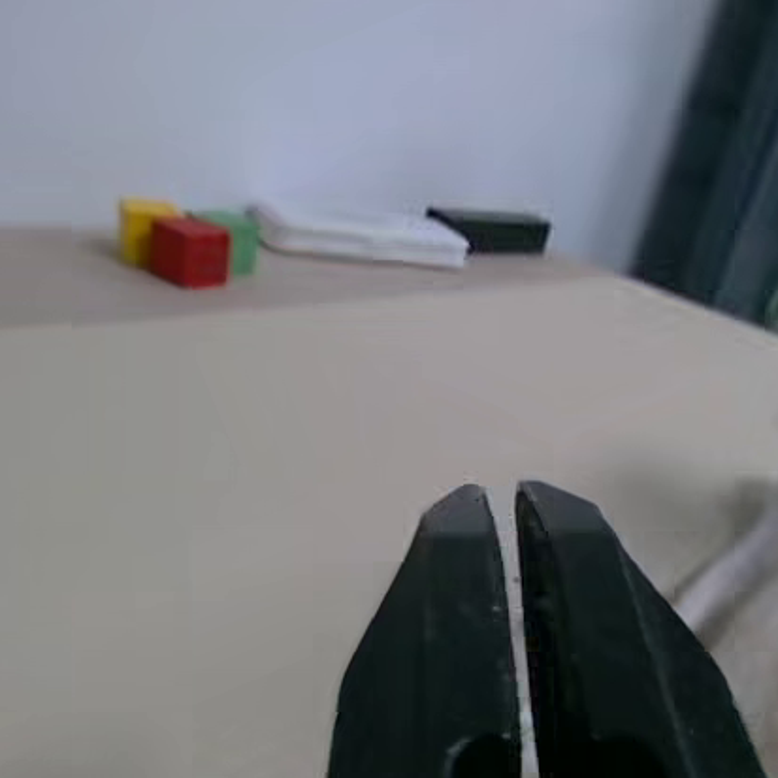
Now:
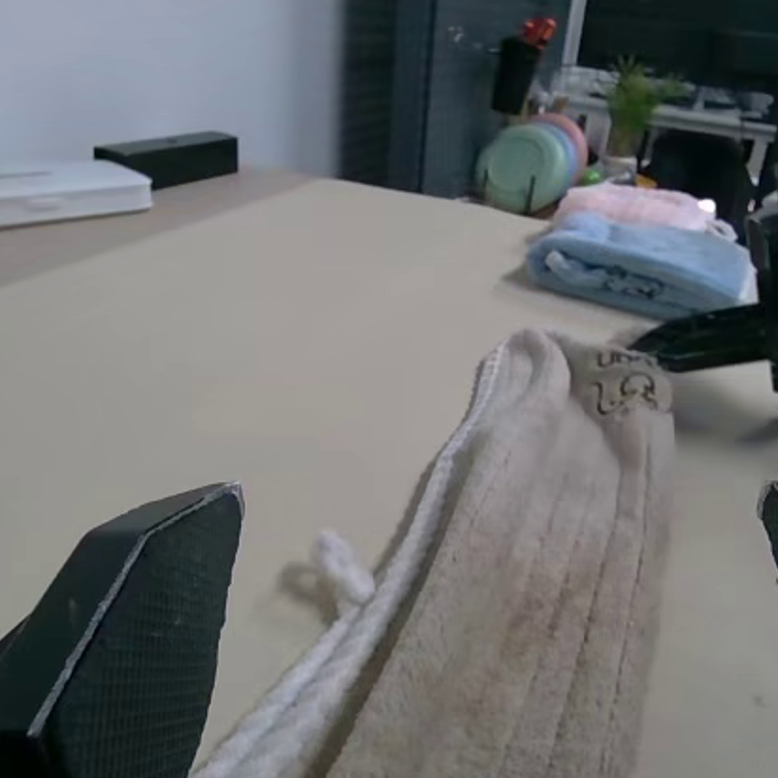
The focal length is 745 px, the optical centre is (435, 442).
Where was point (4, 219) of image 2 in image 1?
[343, 250]
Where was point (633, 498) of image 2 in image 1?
out of view
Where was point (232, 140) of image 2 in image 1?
[546, 225]
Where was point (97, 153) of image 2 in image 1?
[429, 212]
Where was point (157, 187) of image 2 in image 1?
[472, 252]
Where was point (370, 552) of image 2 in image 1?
hidden
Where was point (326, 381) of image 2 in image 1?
[599, 459]
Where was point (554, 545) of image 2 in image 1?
out of view
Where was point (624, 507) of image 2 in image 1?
out of view
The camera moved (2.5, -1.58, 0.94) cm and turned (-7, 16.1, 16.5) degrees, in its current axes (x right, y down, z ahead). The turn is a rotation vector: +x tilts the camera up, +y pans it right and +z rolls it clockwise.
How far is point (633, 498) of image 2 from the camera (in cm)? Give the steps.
Match in image 1: out of view, so can't triangulate
Estimated depth: about 32.0 cm
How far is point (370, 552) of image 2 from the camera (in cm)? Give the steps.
Match in image 1: hidden, so can't triangulate
Estimated depth: about 27.0 cm
